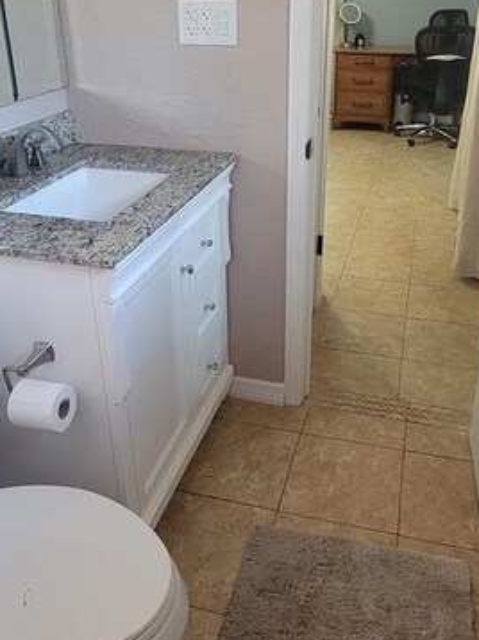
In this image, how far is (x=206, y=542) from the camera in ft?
5.71

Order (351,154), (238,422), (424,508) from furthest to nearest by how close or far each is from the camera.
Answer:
(351,154) → (238,422) → (424,508)

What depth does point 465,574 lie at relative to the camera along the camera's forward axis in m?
1.61

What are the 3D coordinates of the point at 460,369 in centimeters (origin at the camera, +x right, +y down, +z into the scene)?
(88, 18, 240)

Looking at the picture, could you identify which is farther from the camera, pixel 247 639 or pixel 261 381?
pixel 261 381

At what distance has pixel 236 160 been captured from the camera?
1858 millimetres

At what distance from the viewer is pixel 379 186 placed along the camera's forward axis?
432 centimetres

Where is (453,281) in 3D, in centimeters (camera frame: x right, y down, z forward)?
(108, -21, 302)

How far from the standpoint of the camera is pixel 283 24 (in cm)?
163

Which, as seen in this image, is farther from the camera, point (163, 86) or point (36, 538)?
point (163, 86)

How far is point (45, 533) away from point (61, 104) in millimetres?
1309

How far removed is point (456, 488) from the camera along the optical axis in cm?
187

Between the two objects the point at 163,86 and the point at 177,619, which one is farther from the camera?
the point at 163,86

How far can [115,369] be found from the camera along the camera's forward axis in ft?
4.49

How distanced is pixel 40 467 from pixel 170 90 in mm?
1126

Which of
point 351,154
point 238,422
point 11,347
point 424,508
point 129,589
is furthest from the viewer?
point 351,154

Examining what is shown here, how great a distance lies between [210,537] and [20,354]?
0.74m

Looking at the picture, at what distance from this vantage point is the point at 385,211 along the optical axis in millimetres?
3884

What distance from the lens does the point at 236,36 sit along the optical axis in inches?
66.5

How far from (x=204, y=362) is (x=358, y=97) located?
447cm

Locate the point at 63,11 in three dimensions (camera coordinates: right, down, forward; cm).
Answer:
(-53, -95, 180)

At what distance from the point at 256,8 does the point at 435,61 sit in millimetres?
3985

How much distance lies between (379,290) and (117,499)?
182 cm
